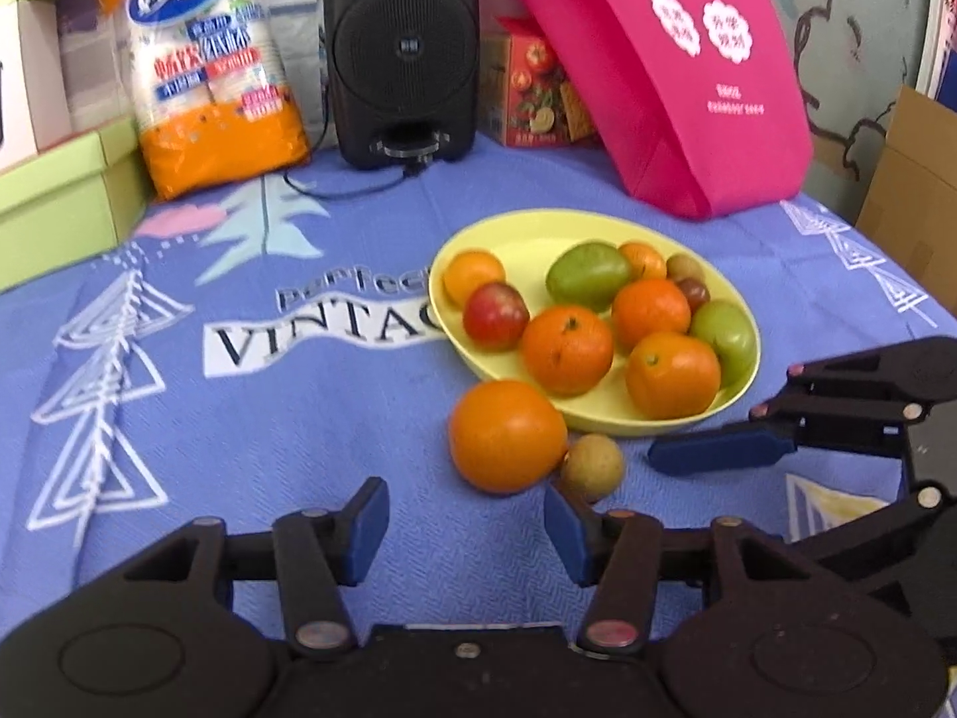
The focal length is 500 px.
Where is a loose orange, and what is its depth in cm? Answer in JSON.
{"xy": [506, 434], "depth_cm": 17.5}
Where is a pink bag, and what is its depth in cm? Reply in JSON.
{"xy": [665, 66], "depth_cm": 34.7}
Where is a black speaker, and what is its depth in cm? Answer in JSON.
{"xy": [401, 45], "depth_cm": 34.7}
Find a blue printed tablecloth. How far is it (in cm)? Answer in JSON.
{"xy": [288, 423], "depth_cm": 21.2}
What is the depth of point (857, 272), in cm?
35.3
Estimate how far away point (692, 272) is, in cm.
28.5
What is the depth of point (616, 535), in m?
0.10
